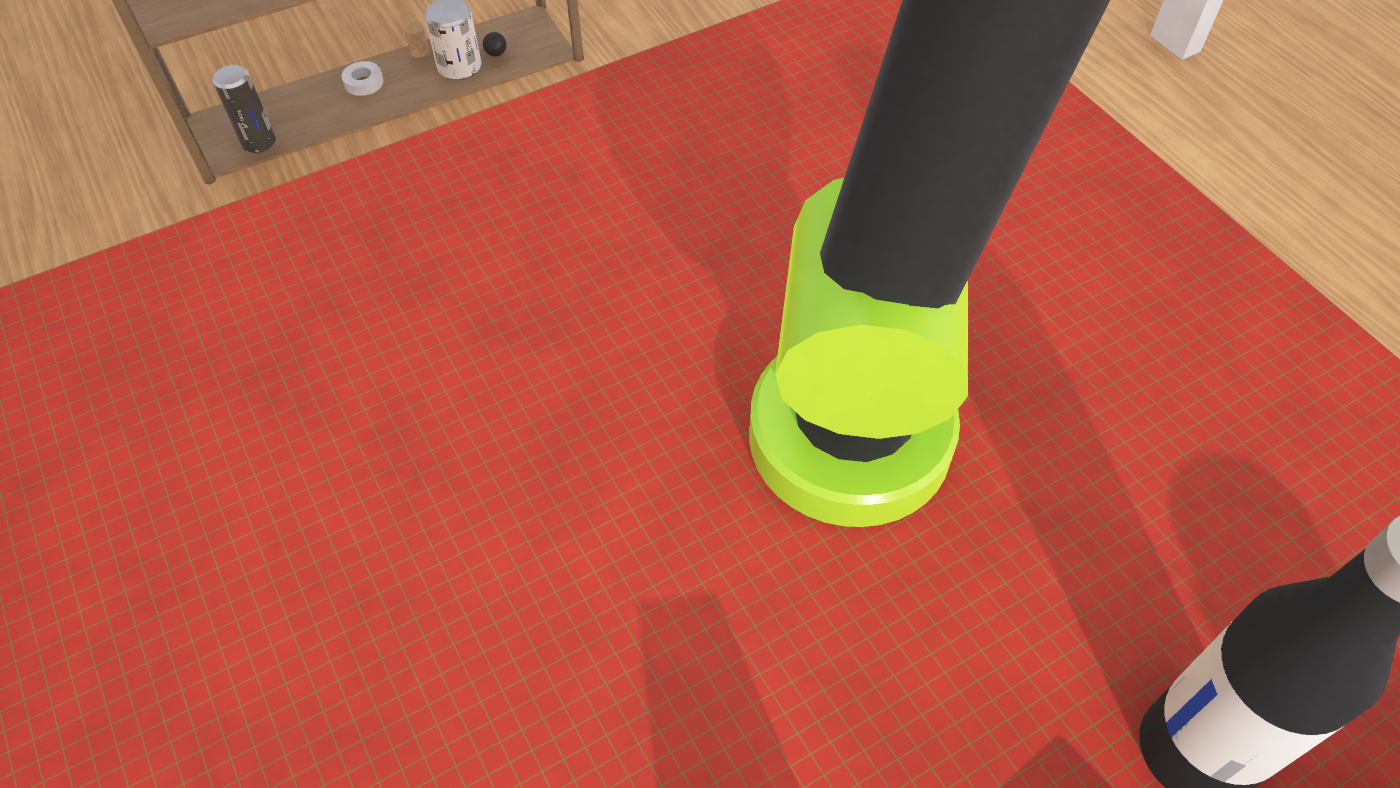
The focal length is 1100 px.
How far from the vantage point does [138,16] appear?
5.038 feet

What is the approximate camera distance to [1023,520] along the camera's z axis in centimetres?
66.4

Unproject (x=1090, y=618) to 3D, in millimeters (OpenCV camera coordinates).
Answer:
(223, 128, 628)

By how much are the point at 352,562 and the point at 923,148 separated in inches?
16.15

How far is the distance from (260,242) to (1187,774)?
68.6 centimetres

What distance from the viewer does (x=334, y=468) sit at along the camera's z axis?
68.8 cm

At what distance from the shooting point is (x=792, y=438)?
657 mm

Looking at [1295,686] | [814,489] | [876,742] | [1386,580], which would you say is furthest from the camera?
[814,489]

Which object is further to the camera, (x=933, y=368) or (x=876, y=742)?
(x=876, y=742)

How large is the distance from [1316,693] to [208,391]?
0.649 m

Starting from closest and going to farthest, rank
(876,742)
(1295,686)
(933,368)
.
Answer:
1. (1295,686)
2. (933,368)
3. (876,742)

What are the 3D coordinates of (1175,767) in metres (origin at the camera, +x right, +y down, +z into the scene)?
(0.240, 0.189, 0.555)

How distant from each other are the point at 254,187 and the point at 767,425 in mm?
1302

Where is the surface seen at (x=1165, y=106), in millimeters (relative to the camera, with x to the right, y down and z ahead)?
(757, -468, 1786)

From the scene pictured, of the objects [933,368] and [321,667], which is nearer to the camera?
[933,368]

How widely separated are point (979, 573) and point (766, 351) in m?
0.203

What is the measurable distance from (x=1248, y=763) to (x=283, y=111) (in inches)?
66.76

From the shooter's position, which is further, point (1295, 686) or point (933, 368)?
point (933, 368)

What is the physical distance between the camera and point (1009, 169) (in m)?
0.462

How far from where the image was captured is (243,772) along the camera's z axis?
580mm

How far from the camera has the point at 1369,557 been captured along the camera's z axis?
0.408 metres

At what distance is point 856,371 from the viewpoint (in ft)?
1.807

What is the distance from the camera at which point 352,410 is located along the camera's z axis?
0.713 metres
